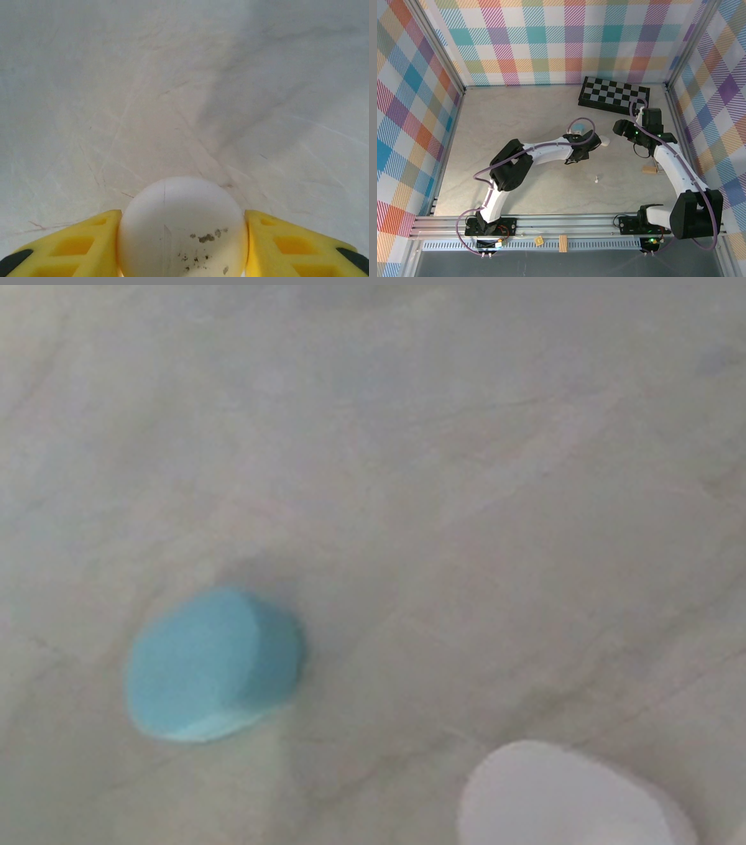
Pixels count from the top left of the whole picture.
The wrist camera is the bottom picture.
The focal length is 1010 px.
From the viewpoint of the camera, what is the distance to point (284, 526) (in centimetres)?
34.3

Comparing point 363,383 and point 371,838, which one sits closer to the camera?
point 371,838

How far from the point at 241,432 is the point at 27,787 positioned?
0.159 meters

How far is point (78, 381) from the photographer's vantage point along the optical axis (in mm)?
433

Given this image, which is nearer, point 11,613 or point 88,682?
point 88,682

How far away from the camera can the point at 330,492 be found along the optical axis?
0.334 m

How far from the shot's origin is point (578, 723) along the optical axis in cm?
26.0

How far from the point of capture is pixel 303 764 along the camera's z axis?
313 millimetres

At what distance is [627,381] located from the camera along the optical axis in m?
0.278

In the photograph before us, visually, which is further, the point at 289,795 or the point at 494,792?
the point at 289,795

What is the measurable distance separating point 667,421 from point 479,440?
0.059 metres

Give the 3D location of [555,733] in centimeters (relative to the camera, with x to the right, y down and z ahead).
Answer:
(4.9, 4.5, 26.3)

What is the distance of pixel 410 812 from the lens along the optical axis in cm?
28.5

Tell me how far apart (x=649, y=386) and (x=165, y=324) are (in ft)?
0.680

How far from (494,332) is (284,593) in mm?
106

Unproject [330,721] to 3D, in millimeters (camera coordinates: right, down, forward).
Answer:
(-13, 48, 310)

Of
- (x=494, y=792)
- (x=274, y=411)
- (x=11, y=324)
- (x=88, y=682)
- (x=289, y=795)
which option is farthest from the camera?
(x=11, y=324)

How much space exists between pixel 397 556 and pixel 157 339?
15.5 centimetres

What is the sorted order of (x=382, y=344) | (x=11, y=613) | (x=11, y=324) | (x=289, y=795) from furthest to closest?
1. (x=11, y=324)
2. (x=11, y=613)
3. (x=382, y=344)
4. (x=289, y=795)

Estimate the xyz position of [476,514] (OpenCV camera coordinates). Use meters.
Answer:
(0.031, -0.015, 0.297)

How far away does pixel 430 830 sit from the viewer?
0.915 feet

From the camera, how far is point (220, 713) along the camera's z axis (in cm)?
30.9

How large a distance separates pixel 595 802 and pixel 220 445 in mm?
204
